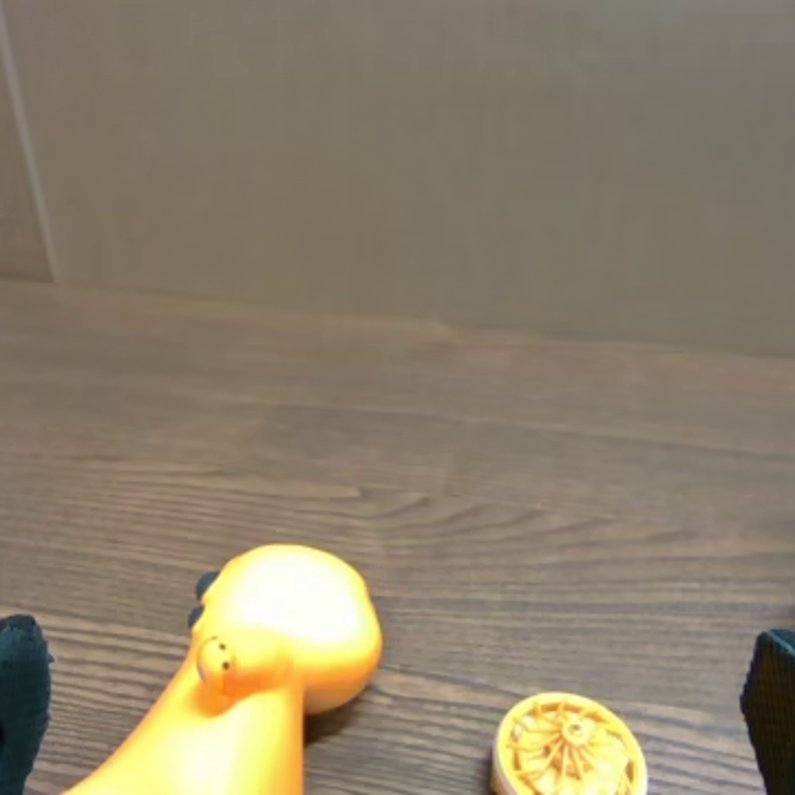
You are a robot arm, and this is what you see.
Q: Fingertips to the orange toy at (283,650): how far in centimetres? Digits only.
A: 14.9
Q: For alignment with the yellow disc, would you move the gripper left or right?
A: right
Q: From the wrist camera's point of view, how high or low is the yellow disc relative to the gripper's aim in centimetres? Digits only. Use signs: + is down.
A: +14.5
Q: Distance the end effector must still advance to come level with the yellow disc in centimetres? Digits only.
A: 10.1
